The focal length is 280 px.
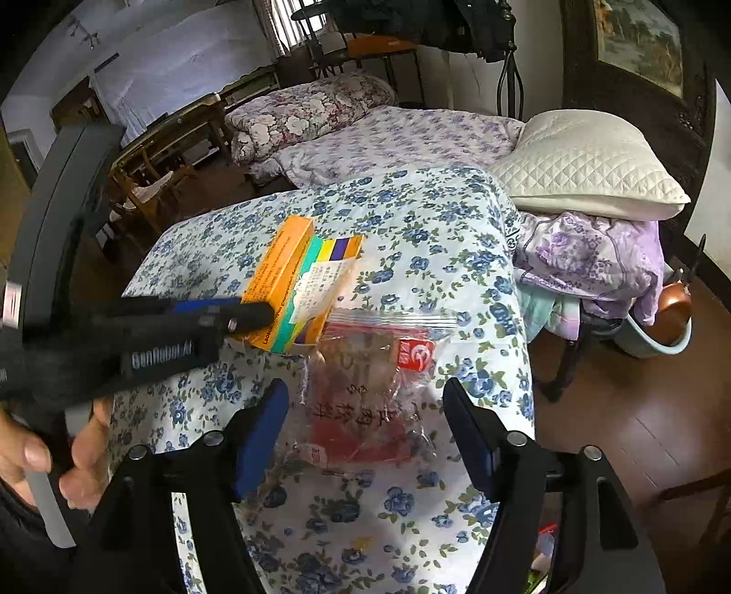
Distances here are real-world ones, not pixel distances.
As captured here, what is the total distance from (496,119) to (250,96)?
9.850 ft

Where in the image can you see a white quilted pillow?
[590,164]

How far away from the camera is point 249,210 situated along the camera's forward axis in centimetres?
32.6

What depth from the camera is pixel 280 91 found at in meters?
1.10

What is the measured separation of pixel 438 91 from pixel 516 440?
1701 mm

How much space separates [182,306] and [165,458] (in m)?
0.11

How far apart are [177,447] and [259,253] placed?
193 millimetres

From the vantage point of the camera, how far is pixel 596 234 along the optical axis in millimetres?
269

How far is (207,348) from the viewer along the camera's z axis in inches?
3.79

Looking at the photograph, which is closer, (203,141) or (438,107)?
(438,107)

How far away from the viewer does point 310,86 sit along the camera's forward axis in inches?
43.70

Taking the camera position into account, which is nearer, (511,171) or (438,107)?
(511,171)

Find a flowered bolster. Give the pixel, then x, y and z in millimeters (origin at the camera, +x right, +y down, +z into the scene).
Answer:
[311, 114], at (-244, -873, 1006)

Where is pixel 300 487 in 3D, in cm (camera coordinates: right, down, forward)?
(-3.6, 9.5, 12.8)

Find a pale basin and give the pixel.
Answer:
[656,347]

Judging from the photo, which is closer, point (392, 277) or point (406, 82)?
point (392, 277)

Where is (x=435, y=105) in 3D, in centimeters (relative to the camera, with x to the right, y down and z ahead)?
(39.5, -118.1, 126.2)

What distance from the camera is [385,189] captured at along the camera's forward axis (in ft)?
0.93

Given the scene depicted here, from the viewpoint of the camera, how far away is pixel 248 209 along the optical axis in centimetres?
32.8

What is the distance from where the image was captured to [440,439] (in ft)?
0.43
